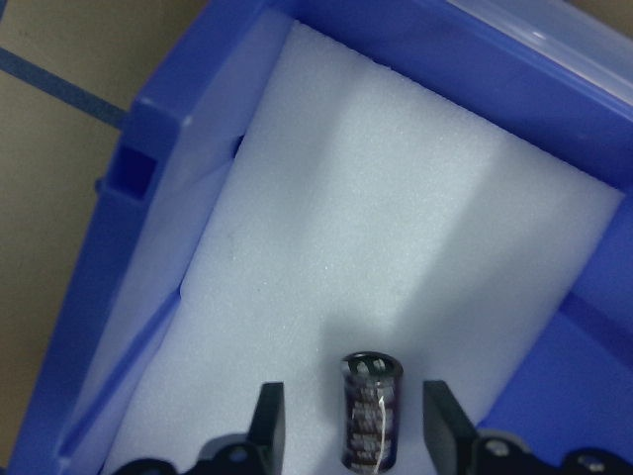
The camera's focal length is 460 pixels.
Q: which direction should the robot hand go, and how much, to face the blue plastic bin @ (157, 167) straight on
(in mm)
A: Left 57 millimetres, then up 81 millimetres.
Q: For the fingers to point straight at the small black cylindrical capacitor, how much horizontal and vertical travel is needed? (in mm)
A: Right 13 millimetres, then down 29 millimetres.
